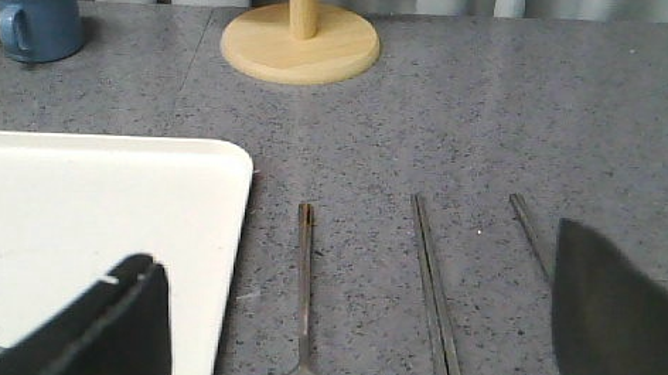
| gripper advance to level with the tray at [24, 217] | 292 millimetres |
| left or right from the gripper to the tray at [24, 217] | left |
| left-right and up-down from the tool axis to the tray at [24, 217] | 212 millimetres left, then 149 millimetres down |
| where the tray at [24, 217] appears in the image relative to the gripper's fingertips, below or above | above |
